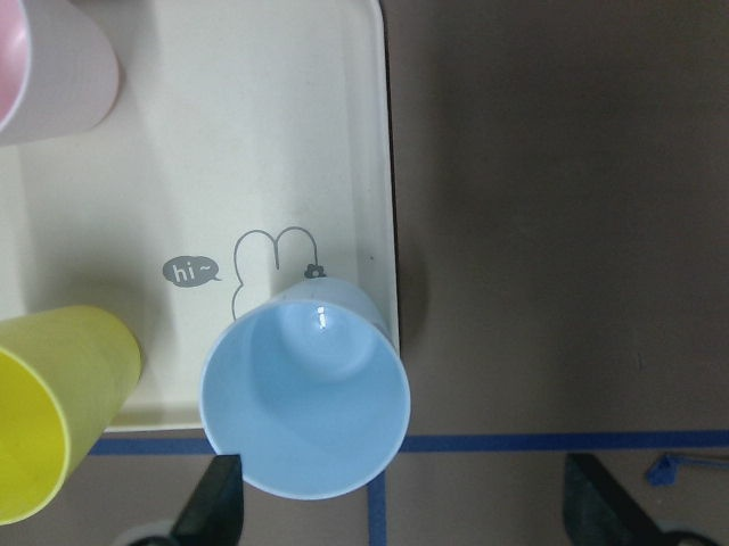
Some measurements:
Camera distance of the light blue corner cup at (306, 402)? About 25.0cm.
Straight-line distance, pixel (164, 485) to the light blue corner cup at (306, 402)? About 11.4cm.
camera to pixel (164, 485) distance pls About 29.7cm.
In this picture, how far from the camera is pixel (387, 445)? About 19.7cm.
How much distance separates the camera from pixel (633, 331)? About 27.1cm.
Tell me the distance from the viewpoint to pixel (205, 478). About 13.0cm.
